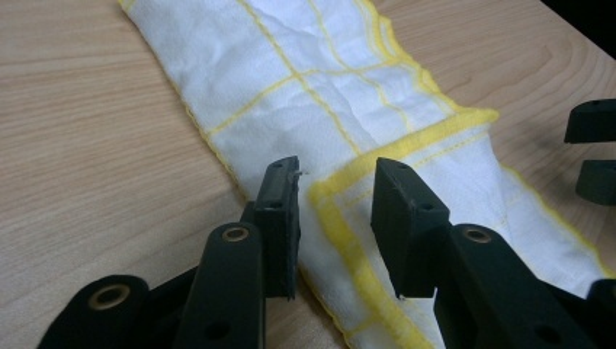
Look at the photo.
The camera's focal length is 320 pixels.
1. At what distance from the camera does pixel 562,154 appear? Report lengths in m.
about 0.201 m
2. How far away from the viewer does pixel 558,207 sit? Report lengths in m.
about 0.173 m
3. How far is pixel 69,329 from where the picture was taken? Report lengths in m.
about 0.050 m
